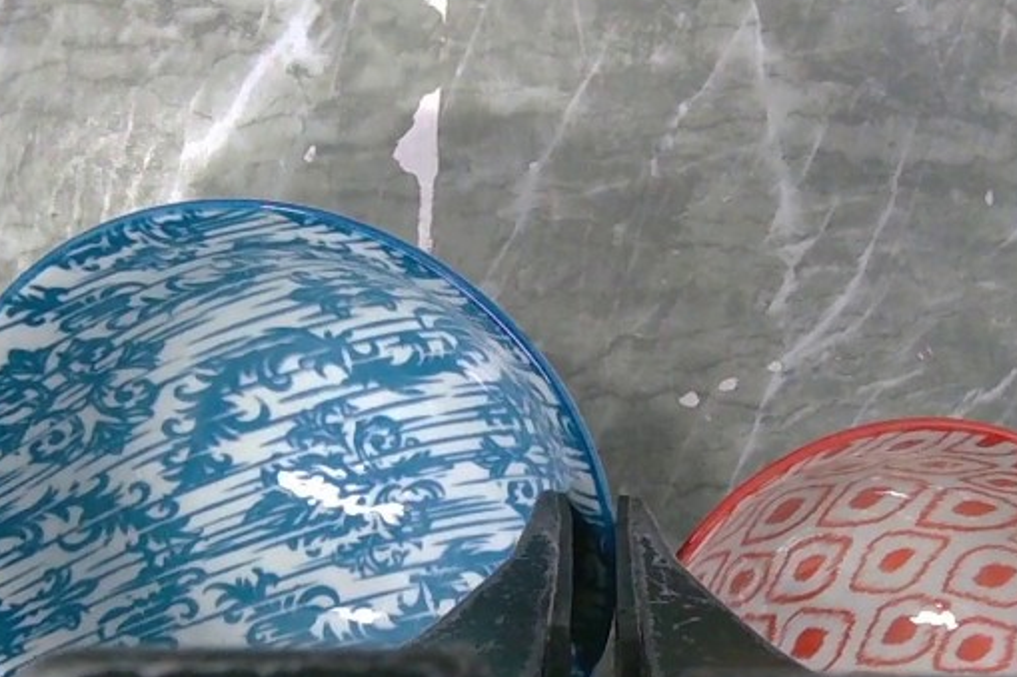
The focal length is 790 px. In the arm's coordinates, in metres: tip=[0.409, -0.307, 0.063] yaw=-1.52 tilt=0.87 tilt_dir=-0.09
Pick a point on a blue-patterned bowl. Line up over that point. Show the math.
Blue-patterned bowl: pixel (262, 430)
Going straight down, the gripper lands at: (615, 519)
Error right in the image ≈ -0.073 m
Error up in the image ≈ 0.017 m
Image right, in the arm's axes = (cos(yaw), sin(yaw)) = (cos(-1.52), sin(-1.52)) = (0.051, -0.999)
Image up, in the arm's axes = (-sin(yaw), cos(yaw)) = (0.999, 0.051)
Move = error right × image right + error up × image up = -0.073 × (0.051, -0.999) + 0.017 × (0.999, 0.051) = (0.013, 0.074) m
New position = tip + move = (0.409, -0.307) + (0.013, 0.074) = (0.422, -0.233) m
Length of the move = √(0.013² + 0.074²) = 0.075 m
Lined up before the move (within 0.02 m)? 0.075 ≥ 0.02, so no
